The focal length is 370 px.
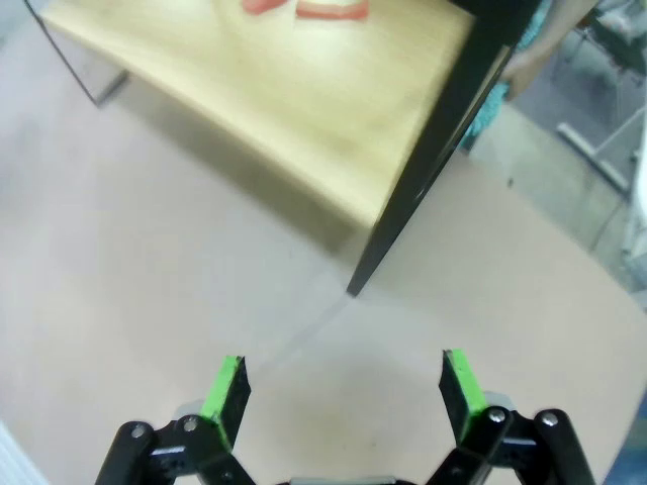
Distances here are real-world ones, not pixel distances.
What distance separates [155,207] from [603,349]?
0.508m

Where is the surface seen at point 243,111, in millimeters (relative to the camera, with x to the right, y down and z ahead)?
(-42, -85, 209)

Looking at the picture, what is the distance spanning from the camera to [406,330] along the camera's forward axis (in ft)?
1.058

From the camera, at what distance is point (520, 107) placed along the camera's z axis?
1.332 meters

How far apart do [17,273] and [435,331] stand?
1.691 feet

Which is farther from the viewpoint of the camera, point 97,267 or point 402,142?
point 97,267

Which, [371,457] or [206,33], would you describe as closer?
[206,33]

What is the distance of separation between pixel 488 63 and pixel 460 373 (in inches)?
3.86

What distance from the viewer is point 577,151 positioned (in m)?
1.257

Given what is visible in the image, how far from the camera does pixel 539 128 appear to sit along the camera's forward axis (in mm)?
1300

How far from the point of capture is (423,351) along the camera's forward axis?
0.316 m

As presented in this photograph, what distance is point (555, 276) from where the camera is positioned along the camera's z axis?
31.9cm

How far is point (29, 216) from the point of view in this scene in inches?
15.89

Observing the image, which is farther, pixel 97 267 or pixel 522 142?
pixel 522 142

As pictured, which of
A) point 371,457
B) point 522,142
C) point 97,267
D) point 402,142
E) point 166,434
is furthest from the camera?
point 522,142

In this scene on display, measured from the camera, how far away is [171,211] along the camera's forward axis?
377 millimetres

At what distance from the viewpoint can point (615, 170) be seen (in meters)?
1.214

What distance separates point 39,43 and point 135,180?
515 mm

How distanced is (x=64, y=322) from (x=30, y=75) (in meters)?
0.503

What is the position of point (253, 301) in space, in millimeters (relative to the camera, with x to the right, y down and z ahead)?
(-56, 46, 344)

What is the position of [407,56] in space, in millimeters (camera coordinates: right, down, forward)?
(60, -124, 205)

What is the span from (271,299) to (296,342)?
0.046m

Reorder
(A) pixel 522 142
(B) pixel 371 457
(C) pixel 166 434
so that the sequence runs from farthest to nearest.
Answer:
(A) pixel 522 142 > (B) pixel 371 457 > (C) pixel 166 434
